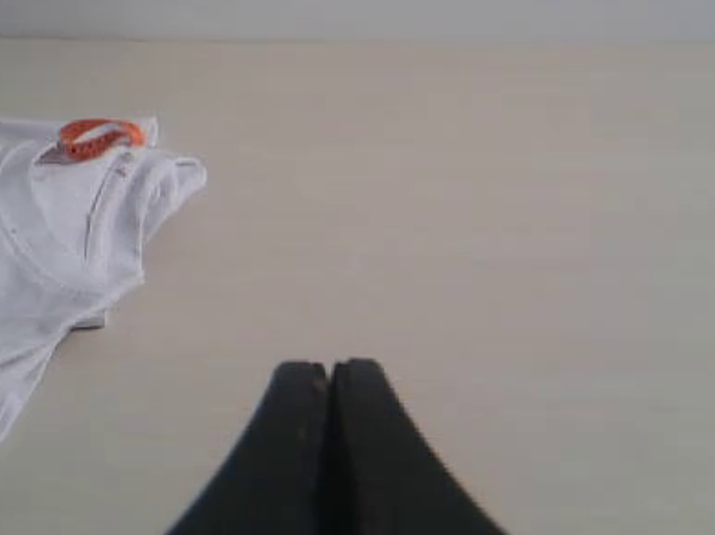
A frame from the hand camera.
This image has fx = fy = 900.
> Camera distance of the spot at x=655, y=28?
In camera coordinates, the spot at x=655, y=28 has a depth of 0.680 meters.
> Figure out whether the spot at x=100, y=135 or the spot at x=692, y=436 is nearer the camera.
Looking at the spot at x=692, y=436 and the spot at x=100, y=135, the camera sits closer to the spot at x=692, y=436.
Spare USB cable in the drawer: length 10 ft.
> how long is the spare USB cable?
The spare USB cable is 10 ft long.
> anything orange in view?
Yes, a curved band on the left.
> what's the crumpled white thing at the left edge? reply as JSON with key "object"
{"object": "cloth"}
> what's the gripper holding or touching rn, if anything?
The gripper isn't visibly holding or touching anything.
